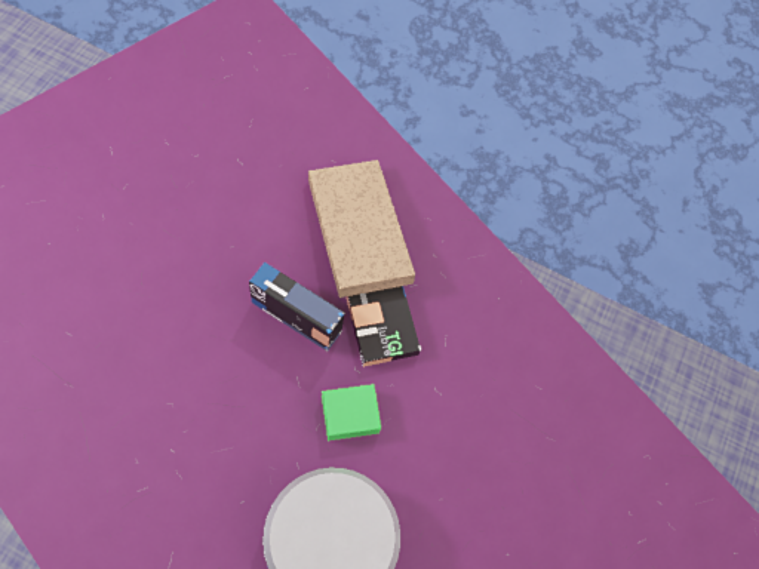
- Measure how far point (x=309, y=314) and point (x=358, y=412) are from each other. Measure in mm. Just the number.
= 74
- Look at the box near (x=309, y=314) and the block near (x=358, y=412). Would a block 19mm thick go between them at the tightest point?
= Yes
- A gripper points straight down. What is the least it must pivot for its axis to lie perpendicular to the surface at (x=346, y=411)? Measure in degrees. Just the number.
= 0
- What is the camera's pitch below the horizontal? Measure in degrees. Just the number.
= 66
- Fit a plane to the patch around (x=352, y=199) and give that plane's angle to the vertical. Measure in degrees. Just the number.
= 82
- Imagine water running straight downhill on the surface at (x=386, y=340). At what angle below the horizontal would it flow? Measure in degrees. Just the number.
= 0
